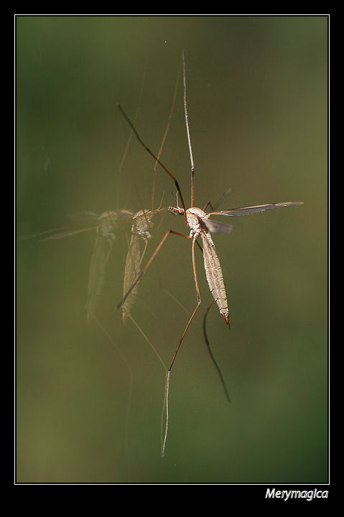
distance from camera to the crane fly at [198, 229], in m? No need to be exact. 0.12
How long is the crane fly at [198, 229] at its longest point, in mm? 70
